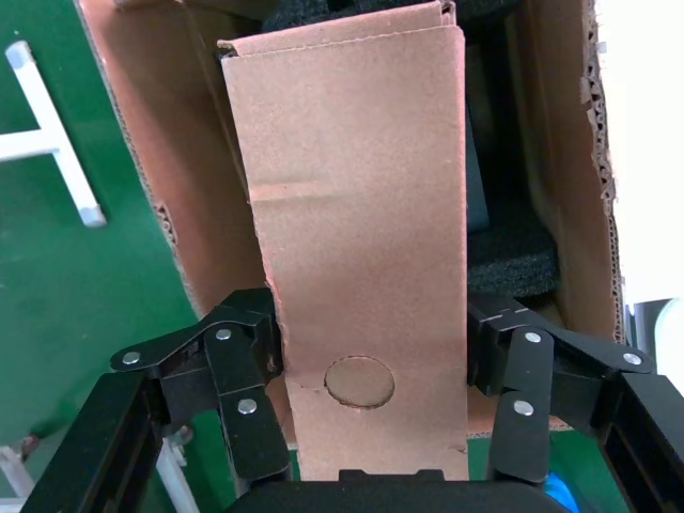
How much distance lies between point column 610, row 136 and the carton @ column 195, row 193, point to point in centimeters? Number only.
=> 29.7
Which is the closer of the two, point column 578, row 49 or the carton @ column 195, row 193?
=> point column 578, row 49
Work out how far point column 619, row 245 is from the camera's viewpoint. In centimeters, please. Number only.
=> 27.5
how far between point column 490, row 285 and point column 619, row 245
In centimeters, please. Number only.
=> 18.6
